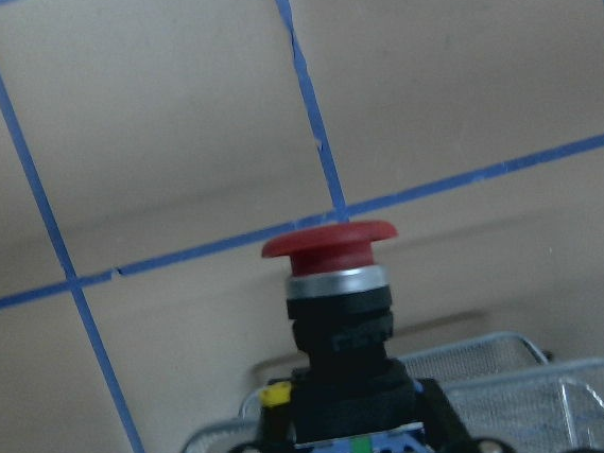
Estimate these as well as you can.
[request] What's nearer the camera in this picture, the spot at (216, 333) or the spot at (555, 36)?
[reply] the spot at (555, 36)
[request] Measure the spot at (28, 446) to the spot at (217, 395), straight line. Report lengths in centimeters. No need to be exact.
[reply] approx. 19 cm
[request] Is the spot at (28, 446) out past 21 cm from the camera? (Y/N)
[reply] Y
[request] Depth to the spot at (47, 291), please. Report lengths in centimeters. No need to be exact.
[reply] approx. 44 cm
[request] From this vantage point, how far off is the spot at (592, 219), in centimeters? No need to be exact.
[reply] approx. 39 cm
